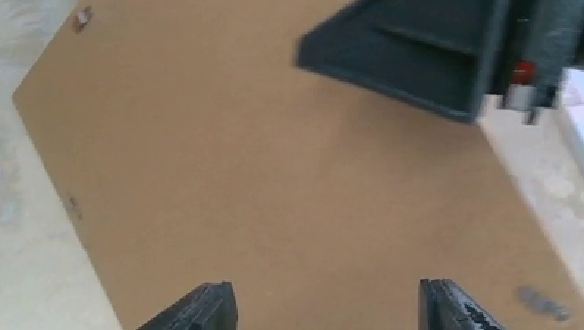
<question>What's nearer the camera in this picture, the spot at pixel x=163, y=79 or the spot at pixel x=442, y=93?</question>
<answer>spot at pixel x=442, y=93</answer>
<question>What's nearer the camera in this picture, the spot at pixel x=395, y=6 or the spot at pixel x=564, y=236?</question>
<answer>spot at pixel x=395, y=6</answer>
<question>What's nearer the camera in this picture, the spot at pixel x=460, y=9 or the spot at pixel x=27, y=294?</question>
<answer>spot at pixel x=460, y=9</answer>
